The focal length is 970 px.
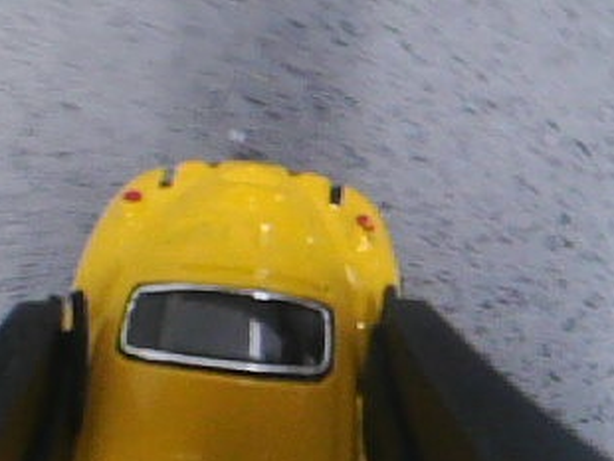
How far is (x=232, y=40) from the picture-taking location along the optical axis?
0.812ft

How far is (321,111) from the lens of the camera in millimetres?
243

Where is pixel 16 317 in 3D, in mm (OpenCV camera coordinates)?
(-34, 10, 113)

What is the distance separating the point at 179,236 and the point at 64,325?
0.018m

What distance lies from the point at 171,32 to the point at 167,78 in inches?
0.48

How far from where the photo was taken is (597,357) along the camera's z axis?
23.0 cm

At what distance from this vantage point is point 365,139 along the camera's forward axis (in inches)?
9.48

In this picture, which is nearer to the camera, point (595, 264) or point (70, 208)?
point (595, 264)

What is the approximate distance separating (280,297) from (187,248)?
0.013 metres

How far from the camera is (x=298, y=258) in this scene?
0.394ft

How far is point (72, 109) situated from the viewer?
254mm

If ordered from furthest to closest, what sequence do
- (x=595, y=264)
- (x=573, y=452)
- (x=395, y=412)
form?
(x=595, y=264)
(x=395, y=412)
(x=573, y=452)

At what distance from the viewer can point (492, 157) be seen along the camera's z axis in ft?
0.773

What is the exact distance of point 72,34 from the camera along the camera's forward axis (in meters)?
0.255

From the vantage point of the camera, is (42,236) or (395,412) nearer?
(395,412)

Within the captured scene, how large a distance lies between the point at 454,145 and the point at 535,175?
20 millimetres

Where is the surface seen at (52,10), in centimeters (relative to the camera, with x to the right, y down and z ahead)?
(-6.9, -6.0, 25.6)

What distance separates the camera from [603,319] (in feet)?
0.756

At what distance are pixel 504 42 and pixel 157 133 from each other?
0.294ft

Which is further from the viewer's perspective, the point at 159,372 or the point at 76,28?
the point at 76,28

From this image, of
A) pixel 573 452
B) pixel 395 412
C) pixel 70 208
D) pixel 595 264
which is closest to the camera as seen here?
pixel 573 452

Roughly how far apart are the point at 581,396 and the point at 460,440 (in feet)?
0.494

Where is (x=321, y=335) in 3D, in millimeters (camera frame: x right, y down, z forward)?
(2, 12, 116)
